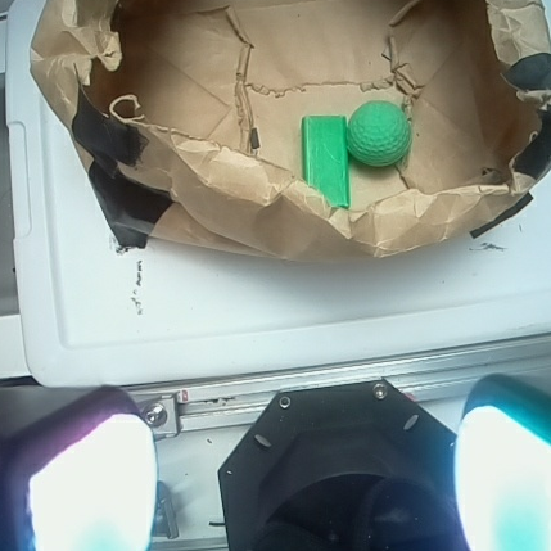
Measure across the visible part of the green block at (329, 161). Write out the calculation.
Real span ≈ 3.1 cm
Endpoints: (302, 163), (348, 161)
Apparent span = sqrt((348 - 302)^2 + (163 - 161)^2) = 46 px
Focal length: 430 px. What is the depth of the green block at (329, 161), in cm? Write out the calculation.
Distance from the camera = focal length * real span / apparent span = 430 * 3.1 / 46 = 29.0 cm
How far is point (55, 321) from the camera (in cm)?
29.6
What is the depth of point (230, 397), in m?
0.29
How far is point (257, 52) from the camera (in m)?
0.30
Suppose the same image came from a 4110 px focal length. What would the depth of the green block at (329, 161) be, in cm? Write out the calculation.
Distance from the camera = focal length * real span / apparent span = 4110 * 3.1 / 46 = 277.0 cm
